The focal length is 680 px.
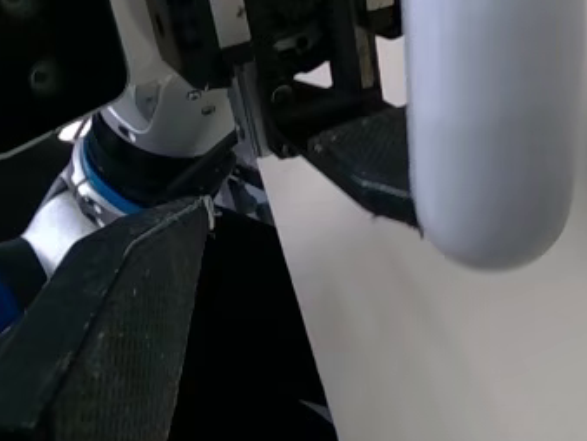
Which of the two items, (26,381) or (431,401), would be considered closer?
(26,381)

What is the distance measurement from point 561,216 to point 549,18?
0.029 m

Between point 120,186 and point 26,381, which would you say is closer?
point 26,381

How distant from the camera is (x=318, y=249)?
1.372 feet

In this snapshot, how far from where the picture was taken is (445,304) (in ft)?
1.000

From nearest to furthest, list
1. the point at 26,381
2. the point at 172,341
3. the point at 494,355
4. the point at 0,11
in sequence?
the point at 26,381, the point at 172,341, the point at 0,11, the point at 494,355

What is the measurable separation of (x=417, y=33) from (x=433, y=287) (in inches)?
9.68

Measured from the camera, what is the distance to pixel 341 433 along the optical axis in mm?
335

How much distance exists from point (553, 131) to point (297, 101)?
86 mm

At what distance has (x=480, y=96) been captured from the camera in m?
0.078

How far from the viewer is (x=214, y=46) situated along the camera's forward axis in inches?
6.04

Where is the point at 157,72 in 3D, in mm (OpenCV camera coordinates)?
(-33, -37, 172)

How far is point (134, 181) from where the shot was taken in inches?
11.91

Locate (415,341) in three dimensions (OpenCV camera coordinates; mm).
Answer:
(56, 55, 313)

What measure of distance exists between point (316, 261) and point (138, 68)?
26.0 centimetres

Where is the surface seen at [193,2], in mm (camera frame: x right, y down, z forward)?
(-22, -48, 149)

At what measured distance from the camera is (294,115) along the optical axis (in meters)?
0.159

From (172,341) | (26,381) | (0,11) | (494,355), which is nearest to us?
(26,381)

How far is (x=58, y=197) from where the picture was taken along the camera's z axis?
13.23 inches

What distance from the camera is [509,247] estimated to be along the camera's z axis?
0.292ft

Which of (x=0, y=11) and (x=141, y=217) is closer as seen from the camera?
(x=141, y=217)

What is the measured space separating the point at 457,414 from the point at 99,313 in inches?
9.07
